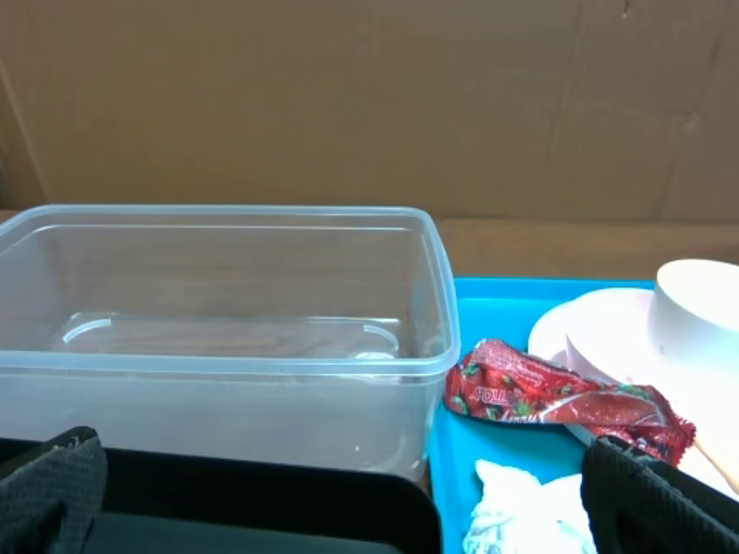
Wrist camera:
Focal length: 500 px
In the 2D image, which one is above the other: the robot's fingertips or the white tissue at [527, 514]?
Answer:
the robot's fingertips
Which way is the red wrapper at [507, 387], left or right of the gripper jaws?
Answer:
right
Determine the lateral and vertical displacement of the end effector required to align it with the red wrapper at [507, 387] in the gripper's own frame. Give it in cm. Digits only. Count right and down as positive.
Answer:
[9.4, 11.4]
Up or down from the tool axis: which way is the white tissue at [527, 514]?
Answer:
down
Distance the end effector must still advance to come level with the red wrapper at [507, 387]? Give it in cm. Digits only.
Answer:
16.5
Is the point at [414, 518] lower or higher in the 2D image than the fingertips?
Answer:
lower
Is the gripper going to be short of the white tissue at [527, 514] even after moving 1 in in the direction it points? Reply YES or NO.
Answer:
YES
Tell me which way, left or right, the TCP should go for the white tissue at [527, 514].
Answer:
right
